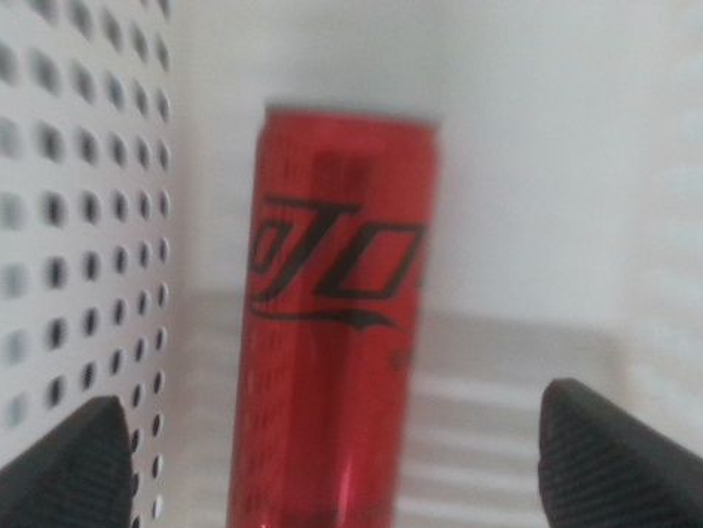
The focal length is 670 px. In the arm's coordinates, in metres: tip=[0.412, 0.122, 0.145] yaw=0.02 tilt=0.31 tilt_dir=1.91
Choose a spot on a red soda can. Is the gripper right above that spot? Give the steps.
Red soda can: at (339, 304)
Spot straight below the gripper: (360, 359)
Error right in the picture ≈ -0.005 m
Error up in the picture ≈ 0.017 m
Picture right, in the arm's axes = (cos(yaw), sin(yaw)) = (cos(0.02), sin(0.02)) = (1.000, 0.020)
Picture up, in the arm's axes = (-sin(yaw), cos(yaw)) = (-0.020, 1.000)
Move = error right · picture right + error up · picture up = -0.005 · (1.000, 0.020) + 0.017 · (-0.020, 1.000) = (-0.005, 0.017) m
Target = tip + move = (0.412, 0.122) + (-0.005, 0.017) = (0.407, 0.139) m
Length of the move = √((-0.005)² + 0.017²) = 0.018 m
Lined up (within 0.02 m)? 0.018 < 0.02, so yes
